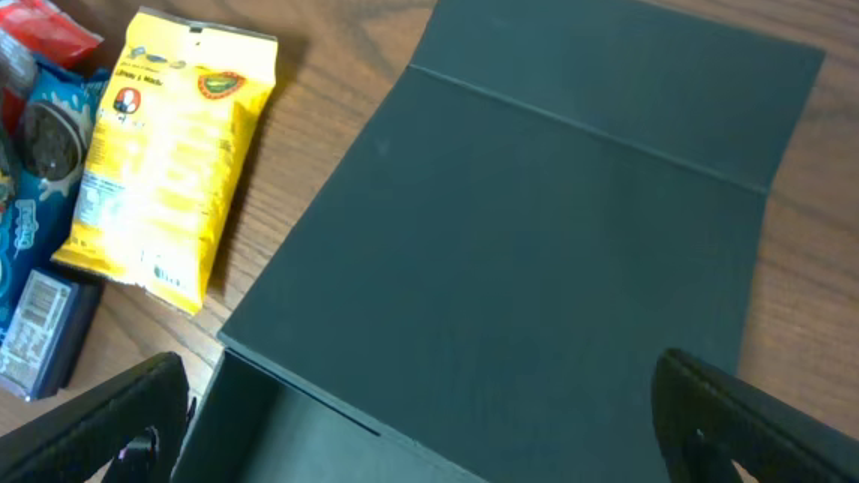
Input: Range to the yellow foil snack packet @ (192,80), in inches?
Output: Looks like 11.5 inches.
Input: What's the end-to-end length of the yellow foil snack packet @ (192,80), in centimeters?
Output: 16.9 centimeters, roughly.
